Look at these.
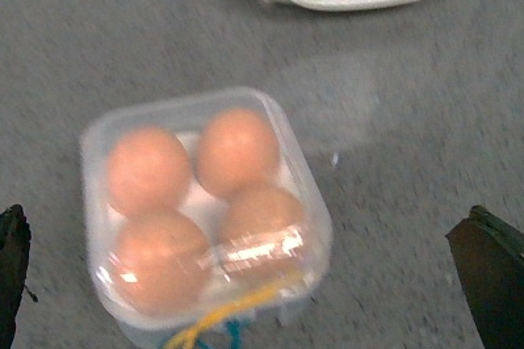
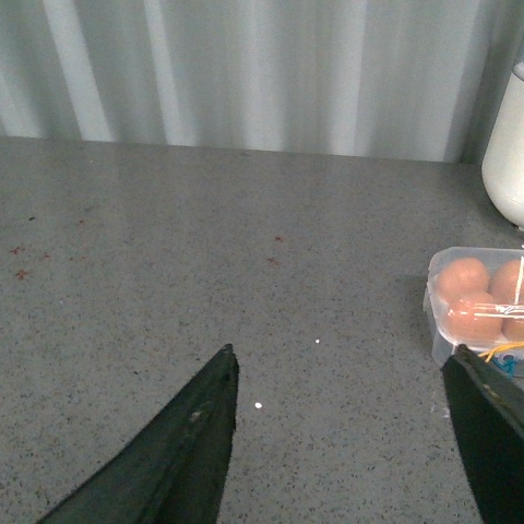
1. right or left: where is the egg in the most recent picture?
right
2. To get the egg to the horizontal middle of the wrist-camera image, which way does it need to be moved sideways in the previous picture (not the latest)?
right
